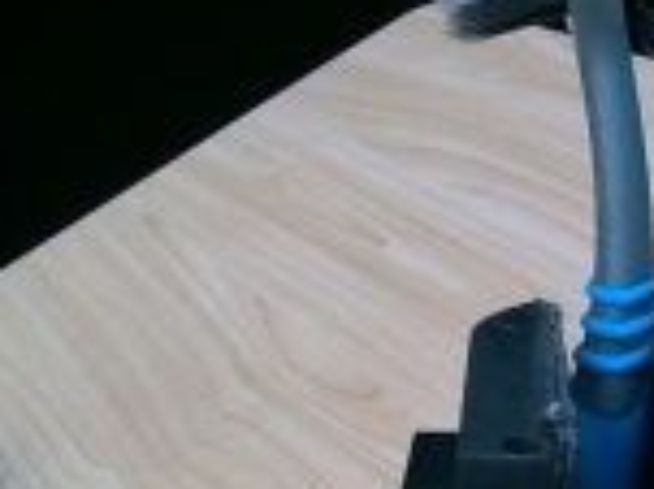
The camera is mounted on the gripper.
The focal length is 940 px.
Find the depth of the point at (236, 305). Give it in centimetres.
About 44 centimetres.
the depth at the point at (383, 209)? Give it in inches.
Maybe 18 inches.
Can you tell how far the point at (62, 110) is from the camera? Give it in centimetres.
72 centimetres from the camera.
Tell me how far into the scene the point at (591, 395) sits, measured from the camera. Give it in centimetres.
I'd say 9 centimetres.
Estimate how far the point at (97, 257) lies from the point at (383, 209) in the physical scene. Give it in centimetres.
Approximately 15 centimetres.
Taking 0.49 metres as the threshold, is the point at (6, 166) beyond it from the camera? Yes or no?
Yes.
